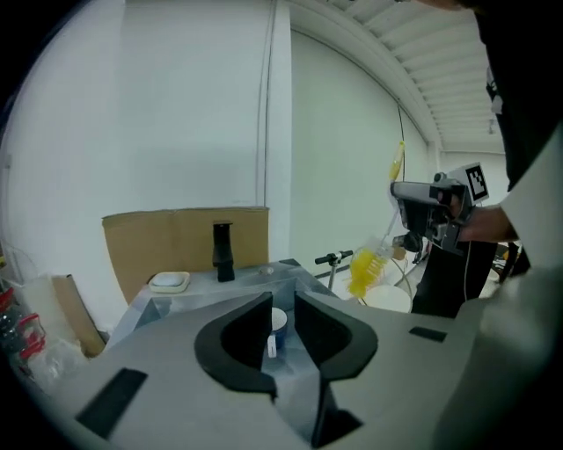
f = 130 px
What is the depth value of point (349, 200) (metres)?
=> 0.920
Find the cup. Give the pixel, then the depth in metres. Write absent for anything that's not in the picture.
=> (277, 322), 0.252 m
